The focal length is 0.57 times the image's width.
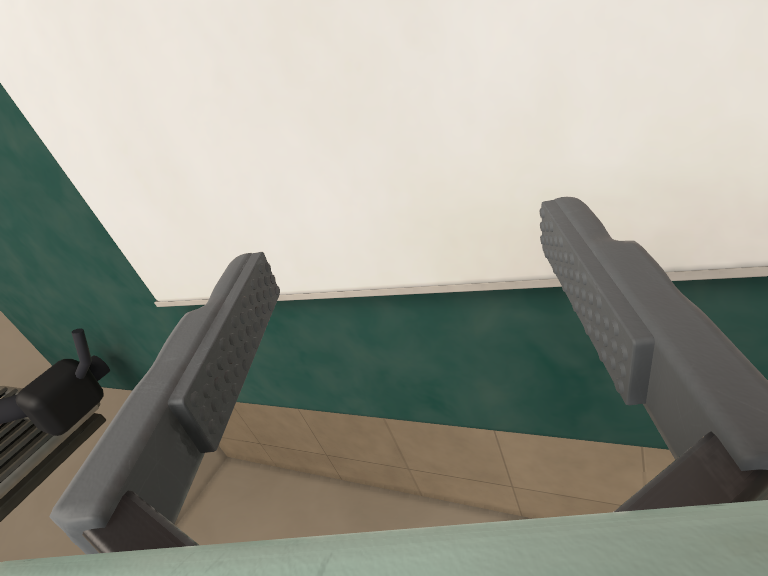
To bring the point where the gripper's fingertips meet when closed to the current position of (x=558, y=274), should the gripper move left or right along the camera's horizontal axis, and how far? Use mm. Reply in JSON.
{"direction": "right", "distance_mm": 39}

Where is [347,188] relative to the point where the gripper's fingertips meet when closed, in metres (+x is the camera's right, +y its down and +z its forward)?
(-0.027, -0.048, 0.134)

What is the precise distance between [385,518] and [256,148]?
2.083 metres

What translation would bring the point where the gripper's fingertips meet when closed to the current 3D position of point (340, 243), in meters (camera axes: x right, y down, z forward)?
(-0.034, -0.018, 0.162)

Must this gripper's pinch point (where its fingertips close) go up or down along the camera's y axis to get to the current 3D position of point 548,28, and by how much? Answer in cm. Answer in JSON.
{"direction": "up", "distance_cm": 9.4}

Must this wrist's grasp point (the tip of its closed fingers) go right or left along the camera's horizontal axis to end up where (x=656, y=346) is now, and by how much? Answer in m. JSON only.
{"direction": "right", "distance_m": 0.039}

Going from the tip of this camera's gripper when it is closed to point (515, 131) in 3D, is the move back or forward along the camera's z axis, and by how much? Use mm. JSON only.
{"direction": "forward", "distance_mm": 77}

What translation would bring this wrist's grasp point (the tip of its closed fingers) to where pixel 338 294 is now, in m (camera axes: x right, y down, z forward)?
(-0.038, 0.016, 0.195)

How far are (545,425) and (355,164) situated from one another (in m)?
0.248

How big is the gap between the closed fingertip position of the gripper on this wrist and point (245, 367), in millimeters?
55

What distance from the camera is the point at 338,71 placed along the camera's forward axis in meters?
0.228

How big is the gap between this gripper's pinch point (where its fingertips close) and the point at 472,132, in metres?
0.114

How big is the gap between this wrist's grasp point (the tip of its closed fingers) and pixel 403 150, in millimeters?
122

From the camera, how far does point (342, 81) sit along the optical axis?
23.0 centimetres

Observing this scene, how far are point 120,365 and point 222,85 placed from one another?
1.623 feet

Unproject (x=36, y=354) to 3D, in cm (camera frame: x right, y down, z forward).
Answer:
(-146.9, 28.1, 190.2)

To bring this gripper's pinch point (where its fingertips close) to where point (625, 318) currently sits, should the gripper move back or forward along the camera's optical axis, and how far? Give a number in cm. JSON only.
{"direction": "back", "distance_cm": 5.5}

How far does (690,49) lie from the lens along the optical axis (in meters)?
0.169

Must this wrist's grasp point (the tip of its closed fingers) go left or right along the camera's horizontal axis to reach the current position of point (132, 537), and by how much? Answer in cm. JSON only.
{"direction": "left", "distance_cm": 4.2}

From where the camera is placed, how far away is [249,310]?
0.391ft
